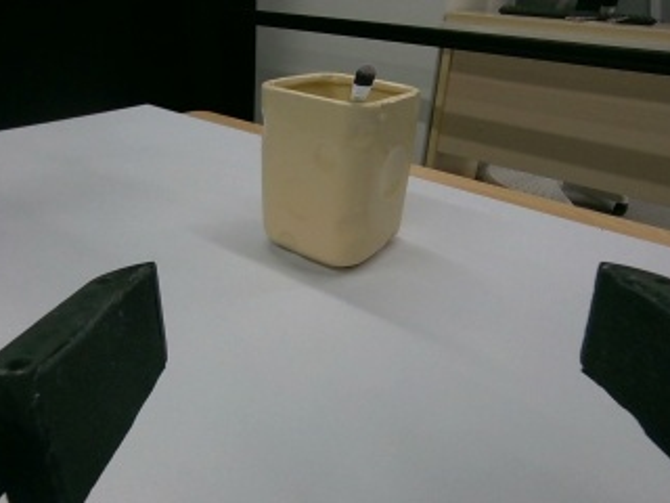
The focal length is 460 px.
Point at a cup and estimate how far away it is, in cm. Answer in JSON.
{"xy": [338, 141], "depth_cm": 25.5}
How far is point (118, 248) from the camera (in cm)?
31.2
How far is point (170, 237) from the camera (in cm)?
33.0
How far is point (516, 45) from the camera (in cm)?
103.0
